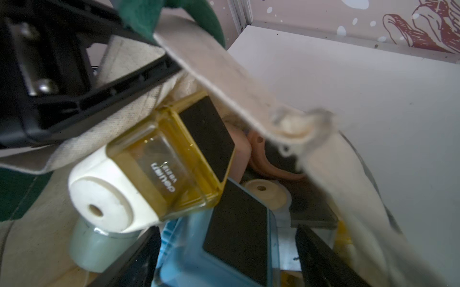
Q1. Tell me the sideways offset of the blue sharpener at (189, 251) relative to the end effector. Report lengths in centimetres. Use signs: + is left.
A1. 2.0

